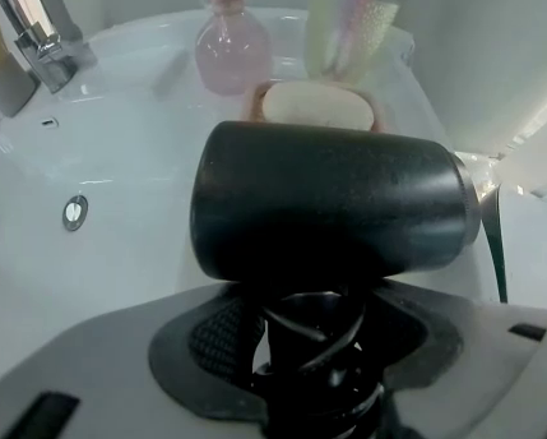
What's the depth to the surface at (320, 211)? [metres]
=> approx. 0.070 metres
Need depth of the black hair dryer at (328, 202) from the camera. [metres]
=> approx. 0.069 metres
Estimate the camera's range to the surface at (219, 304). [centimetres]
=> approx. 8.9 centimetres
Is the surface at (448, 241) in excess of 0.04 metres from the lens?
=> yes
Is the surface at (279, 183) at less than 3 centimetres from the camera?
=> no
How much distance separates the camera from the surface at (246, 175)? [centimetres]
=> approx. 7.2 centimetres
